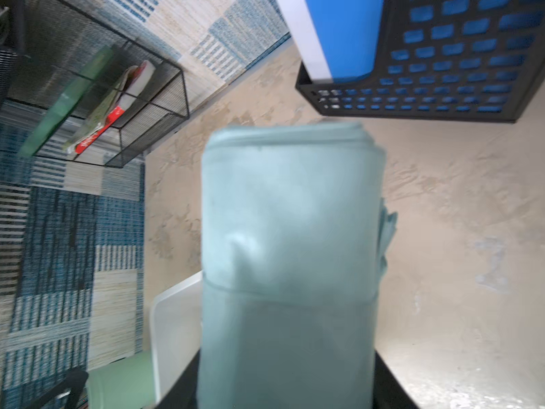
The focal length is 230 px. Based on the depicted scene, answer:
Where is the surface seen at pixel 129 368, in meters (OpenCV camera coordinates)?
(-0.314, 0.339, 0.531)

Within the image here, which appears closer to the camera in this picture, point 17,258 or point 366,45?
point 366,45

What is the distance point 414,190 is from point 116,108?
1.693ft

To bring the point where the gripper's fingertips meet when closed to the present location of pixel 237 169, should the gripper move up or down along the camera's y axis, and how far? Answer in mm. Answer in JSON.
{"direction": "up", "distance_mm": 58}

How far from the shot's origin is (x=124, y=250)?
75.3 centimetres

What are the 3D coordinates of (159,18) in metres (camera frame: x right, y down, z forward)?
(-0.216, -0.332, 0.451)

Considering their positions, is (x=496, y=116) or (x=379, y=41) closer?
(x=379, y=41)

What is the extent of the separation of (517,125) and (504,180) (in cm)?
6.1

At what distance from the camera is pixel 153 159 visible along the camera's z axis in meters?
0.775

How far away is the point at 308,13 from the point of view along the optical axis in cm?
25.7

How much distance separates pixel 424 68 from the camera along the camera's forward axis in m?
0.216

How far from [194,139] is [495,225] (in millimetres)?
642

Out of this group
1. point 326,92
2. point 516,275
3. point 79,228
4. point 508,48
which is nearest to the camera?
point 508,48

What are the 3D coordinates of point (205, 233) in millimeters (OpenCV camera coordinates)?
(-18, 7, 63)

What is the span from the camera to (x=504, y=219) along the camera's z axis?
244 mm

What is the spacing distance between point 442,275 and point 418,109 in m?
0.199

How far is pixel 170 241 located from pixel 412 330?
0.591m

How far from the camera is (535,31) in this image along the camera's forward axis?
0.149 metres

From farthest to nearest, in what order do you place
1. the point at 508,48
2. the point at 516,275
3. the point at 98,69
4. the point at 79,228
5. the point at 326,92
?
1. the point at 79,228
2. the point at 98,69
3. the point at 326,92
4. the point at 516,275
5. the point at 508,48

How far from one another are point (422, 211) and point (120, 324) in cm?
82.1

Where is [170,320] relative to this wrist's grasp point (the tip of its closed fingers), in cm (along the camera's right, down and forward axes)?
(-17.4, 12.8, 29.5)

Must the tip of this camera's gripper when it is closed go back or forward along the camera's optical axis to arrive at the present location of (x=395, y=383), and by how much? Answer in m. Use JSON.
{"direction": "back", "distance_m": 0.039}

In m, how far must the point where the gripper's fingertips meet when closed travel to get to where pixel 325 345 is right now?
0.047

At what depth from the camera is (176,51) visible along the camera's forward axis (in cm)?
51.3

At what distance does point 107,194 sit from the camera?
752mm

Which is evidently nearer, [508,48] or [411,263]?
[508,48]

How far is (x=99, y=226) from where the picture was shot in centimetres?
71.6
